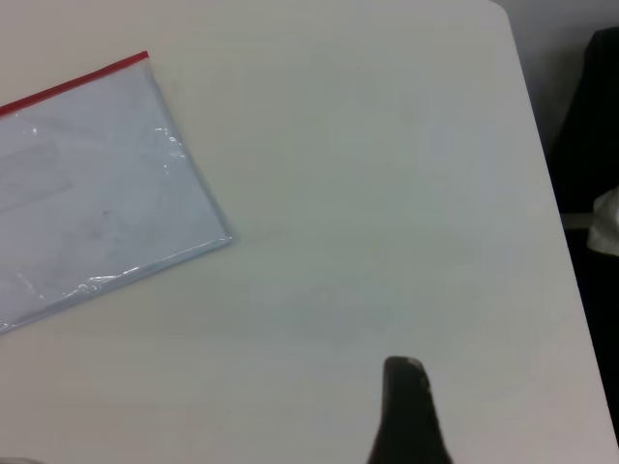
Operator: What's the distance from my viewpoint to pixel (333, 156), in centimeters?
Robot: 59.1 cm
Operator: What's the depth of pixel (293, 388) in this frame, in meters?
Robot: 0.468 m
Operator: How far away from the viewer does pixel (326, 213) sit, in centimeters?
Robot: 55.6 cm
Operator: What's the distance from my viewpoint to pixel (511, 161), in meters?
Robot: 0.604 m
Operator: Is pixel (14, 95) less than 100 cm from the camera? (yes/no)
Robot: yes
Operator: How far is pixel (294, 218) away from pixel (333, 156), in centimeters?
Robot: 8.6 cm
